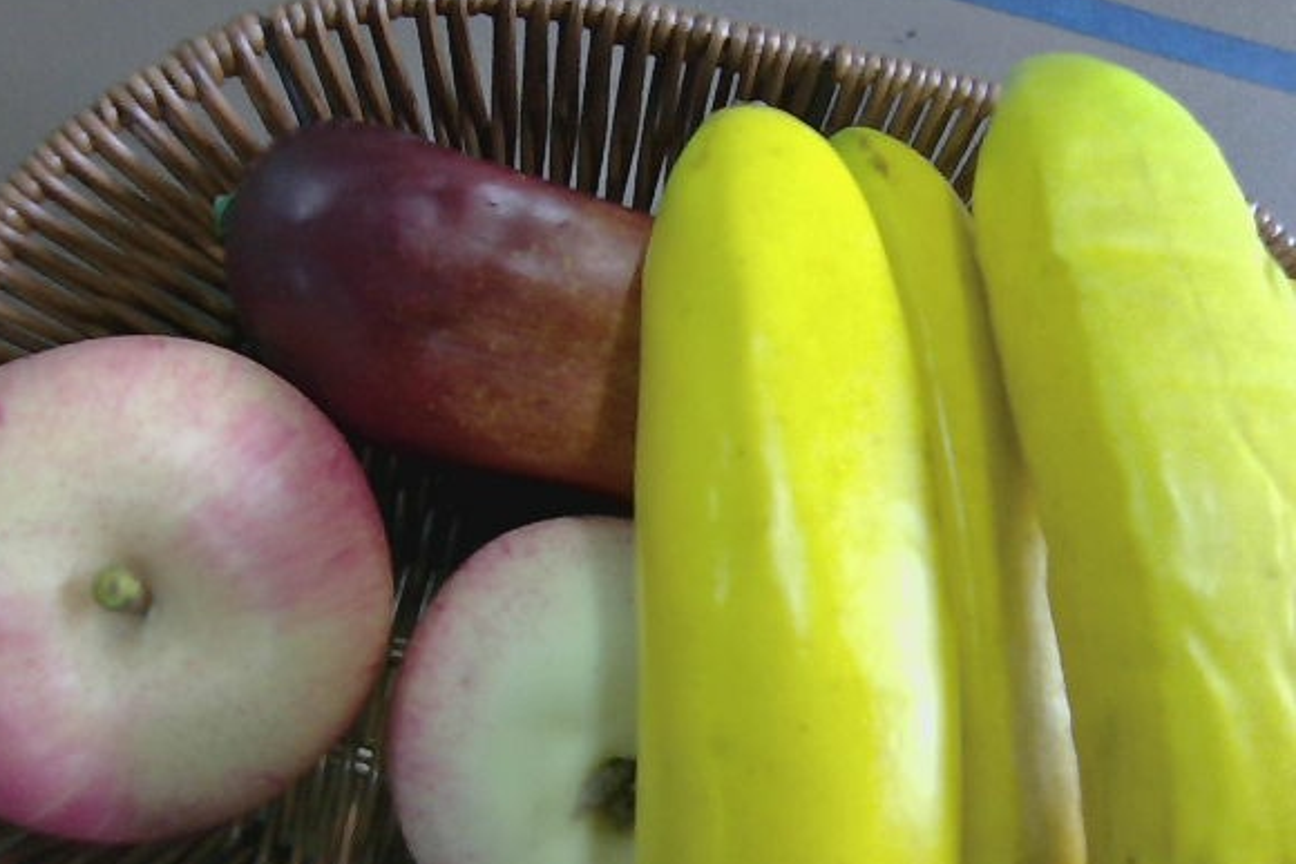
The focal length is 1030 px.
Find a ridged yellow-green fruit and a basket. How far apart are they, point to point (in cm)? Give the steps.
Ridged yellow-green fruit: pixel (796, 764), depth ≈ 12.2 cm
Basket: pixel (568, 83), depth ≈ 20.6 cm
Gap in the image plane ≈ 11.5 cm
Depth gap = 20.6 - 12.2 = 8.4 cm
Distance = sqrt(gap in the image plane^2 + depth gap^2) = sqrt(11.5^2 + 8.4^2) = 14.2 cm
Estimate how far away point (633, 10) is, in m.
0.196
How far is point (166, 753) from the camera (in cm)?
15.1
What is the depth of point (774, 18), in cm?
24.6
